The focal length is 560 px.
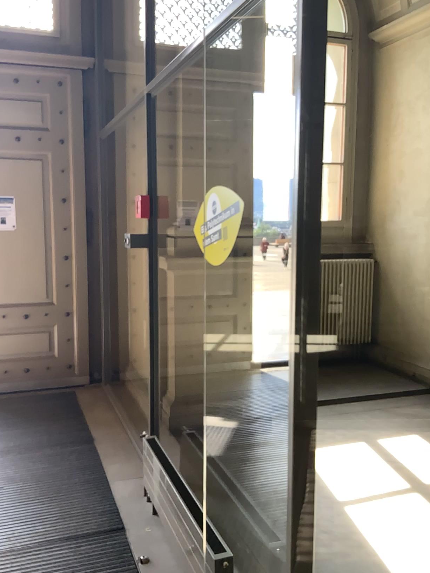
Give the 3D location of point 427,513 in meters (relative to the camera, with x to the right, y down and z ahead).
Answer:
(1.15, 1.23, 3.07)

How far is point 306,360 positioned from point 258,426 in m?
2.82

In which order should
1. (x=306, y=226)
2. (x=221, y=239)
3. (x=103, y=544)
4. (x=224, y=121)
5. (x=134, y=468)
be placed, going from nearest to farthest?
1. (x=306, y=226)
2. (x=221, y=239)
3. (x=103, y=544)
4. (x=134, y=468)
5. (x=224, y=121)

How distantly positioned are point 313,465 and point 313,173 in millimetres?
2525

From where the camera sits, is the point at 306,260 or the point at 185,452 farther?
the point at 185,452

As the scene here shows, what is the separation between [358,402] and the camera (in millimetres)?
4891

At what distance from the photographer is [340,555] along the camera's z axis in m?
2.67

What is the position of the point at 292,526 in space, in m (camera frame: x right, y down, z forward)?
(0.24, 0.74, 1.76)

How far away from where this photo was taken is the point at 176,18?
413cm

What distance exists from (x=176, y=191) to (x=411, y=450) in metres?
2.50

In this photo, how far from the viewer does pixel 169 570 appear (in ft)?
8.32

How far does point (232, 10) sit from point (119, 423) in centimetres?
329

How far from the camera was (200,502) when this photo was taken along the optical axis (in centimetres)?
233

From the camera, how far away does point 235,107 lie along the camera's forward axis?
423 cm

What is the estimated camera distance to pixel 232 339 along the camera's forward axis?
4354mm

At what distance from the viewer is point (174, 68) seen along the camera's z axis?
267cm

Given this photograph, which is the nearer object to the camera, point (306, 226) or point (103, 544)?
point (306, 226)

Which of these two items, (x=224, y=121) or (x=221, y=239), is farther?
(x=224, y=121)

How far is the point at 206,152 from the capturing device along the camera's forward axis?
13.9 ft

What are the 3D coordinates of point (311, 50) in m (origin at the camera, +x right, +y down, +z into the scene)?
(0.26, -0.64, 1.51)

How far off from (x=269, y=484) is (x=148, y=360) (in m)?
1.04

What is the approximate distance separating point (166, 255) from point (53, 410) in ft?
5.26

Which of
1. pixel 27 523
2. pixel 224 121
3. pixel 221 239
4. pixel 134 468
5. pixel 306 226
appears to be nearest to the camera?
pixel 306 226
